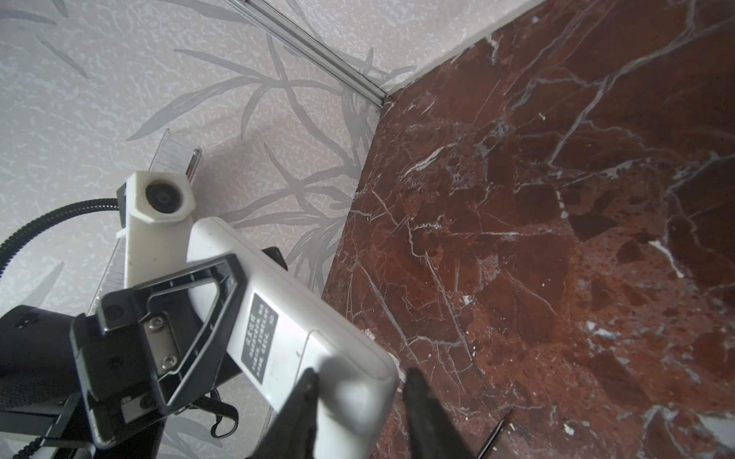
how far should the hand go to the side and up or down to be in front of the black label near x=264, y=318
Measure in mm. Format: JSON Count right and down as positive.

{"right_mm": -39, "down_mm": -6}

Looking down the gripper's axis, how far ahead of the tips is the black label near x=264, y=318? Measure in mm. Format: JSON

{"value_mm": 23}

